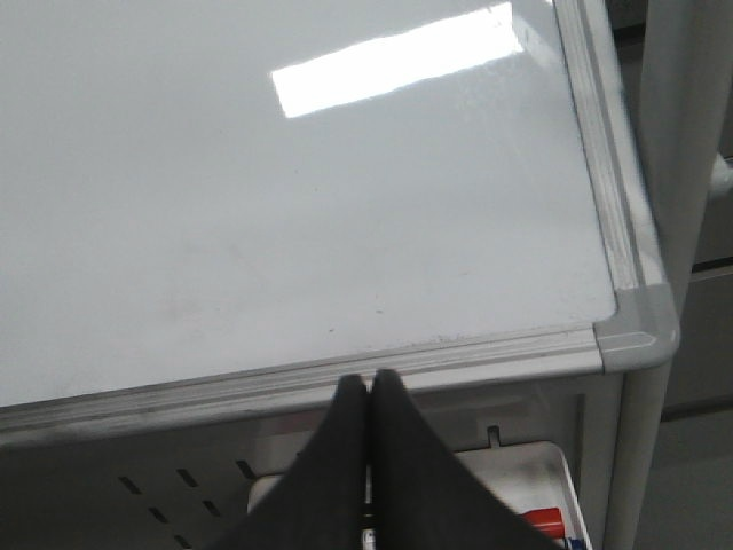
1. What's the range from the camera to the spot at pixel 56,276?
About 25.7 cm
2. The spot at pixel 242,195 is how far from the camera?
About 25.4 cm
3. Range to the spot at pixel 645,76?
About 21.2 cm
